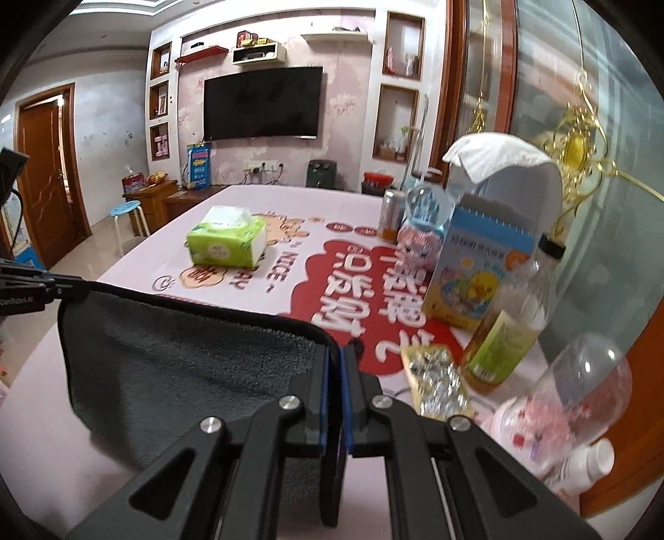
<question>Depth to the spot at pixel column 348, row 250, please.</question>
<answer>518 mm</answer>
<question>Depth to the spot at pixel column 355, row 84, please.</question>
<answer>1530 mm</answer>
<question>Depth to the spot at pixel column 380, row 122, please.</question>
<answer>1659 mm</answer>
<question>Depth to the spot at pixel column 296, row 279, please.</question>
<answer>425 mm</answer>
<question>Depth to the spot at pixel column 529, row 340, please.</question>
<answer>203 mm</answer>
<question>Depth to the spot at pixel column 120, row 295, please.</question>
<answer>168 mm</answer>
